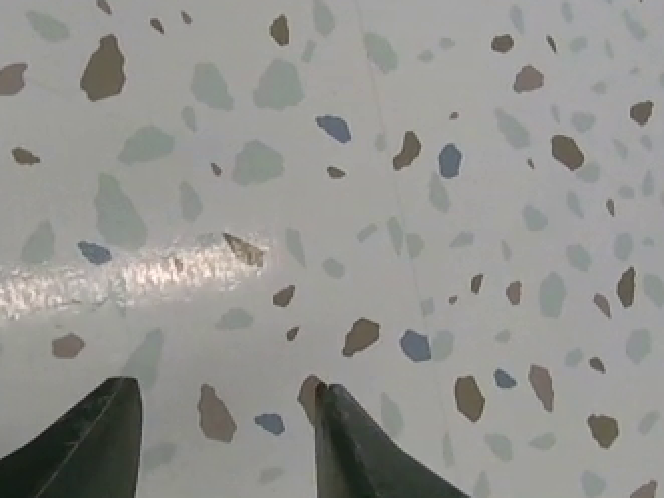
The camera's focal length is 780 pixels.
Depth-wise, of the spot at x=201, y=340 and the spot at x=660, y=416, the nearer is the spot at x=201, y=340.
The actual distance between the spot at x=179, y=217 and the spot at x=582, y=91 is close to nine inches.
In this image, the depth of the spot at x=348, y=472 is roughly four inches.
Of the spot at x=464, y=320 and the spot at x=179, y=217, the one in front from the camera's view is the spot at x=179, y=217.
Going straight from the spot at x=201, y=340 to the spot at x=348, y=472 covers seven inches.
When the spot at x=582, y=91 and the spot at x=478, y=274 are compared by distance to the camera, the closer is the spot at x=478, y=274.
